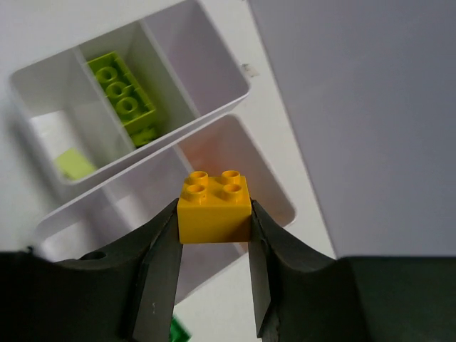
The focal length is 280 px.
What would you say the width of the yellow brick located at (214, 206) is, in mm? 32 mm
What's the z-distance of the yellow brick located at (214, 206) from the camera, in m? 0.120 m
